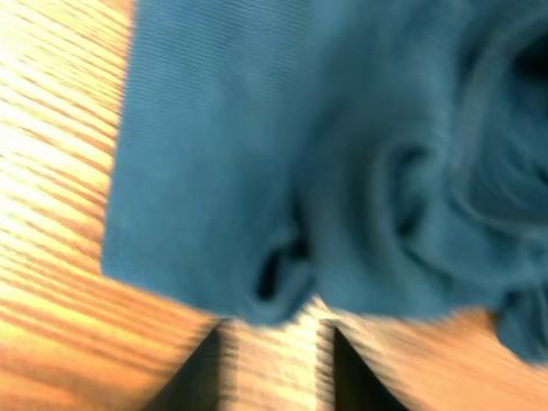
Prompt: What's the camera depth reading for the surface at (438, 82)? A rough figure will do. Tell me briefly.
Response: Maybe 16 cm.

Prompt: Please compute the straight-line distance between the surface at (438, 82) and the surface at (64, 277). A rough figure will do. Answer in a sentence.
Response: They're about 18 cm apart.

Prompt: Which is at a greater distance from the camera, the surface at (474, 230) or the surface at (64, 277)? Answer in a sentence.
Response: The surface at (474, 230) lies farther out.

Prompt: camera to the surface at (428, 140) distance pls
A rough figure will do. Answer in a sentence.
Response: It's 16 cm away.

Prompt: camera to the surface at (138, 186) distance pls
A rough figure will do. Answer in a sentence.
Response: The camera is 15 cm from the surface at (138, 186).

Prompt: Could you estimate how far the surface at (299, 27) is from the camera? A rough figure will do. Answer in a sentence.
Response: It's roughly 14 cm from the lens.

Prompt: is the surface at (6, 260) closer than 6 cm to the camera
Response: No

Prompt: How far does the surface at (6, 260) sit from the surface at (138, 186)? A rough figure will do. Answer in a sentence.
Response: I get 6 cm.

